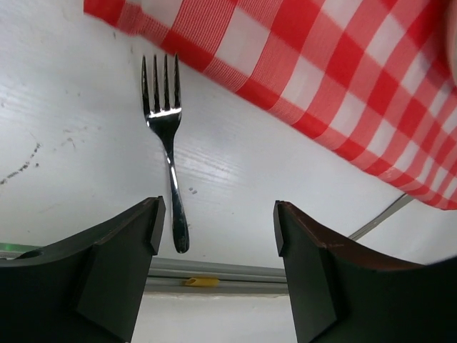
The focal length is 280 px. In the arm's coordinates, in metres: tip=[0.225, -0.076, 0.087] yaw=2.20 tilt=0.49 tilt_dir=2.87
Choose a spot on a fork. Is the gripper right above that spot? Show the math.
Fork: pixel (162, 121)
Going straight down, the gripper lands at: (179, 139)
Error right in the image ~ -0.011 m
Error up in the image ~ 0.018 m
Image right, in the arm's axes = (cos(yaw), sin(yaw)) = (cos(2.20), sin(2.20)) = (-0.589, 0.808)
Image up, in the arm's axes = (-sin(yaw), cos(yaw)) = (-0.808, -0.589)
Move = error right * image right + error up * image up = -0.011 * (-0.589, 0.808) + 0.018 * (-0.808, -0.589) = (-0.008, -0.019) m
New position = tip + move = (0.225, -0.076) + (-0.008, -0.019) = (0.217, -0.095) m
Length of the move = sqrt((-0.008)**2 + (-0.019)**2) = 0.021 m
Lined up (within 0.02 m)? 0.021 >= 0.02, so no
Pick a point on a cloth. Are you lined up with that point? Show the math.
Cloth: pixel (353, 71)
Going straight down, the gripper lands at: (179, 139)
Error right in the image ~ 0.142 m
Error up in the image ~ 0.042 m
Image right, in the arm's axes = (cos(yaw), sin(yaw)) = (cos(2.20), sin(2.20)) = (-0.589, 0.808)
Image up, in the arm's axes = (-sin(yaw), cos(yaw)) = (-0.808, -0.589)
Move = error right * image right + error up * image up = 0.142 * (-0.589, 0.808) + 0.042 * (-0.808, -0.589) = (-0.118, 0.090) m
New position = tip + move = (0.225, -0.076) + (-0.118, 0.090) = (0.107, 0.014) m
Length of the move = sqrt((-0.118)**2 + 0.090**2) = 0.148 m
Lined up (within 0.02 m)? 0.148 >= 0.02, so no
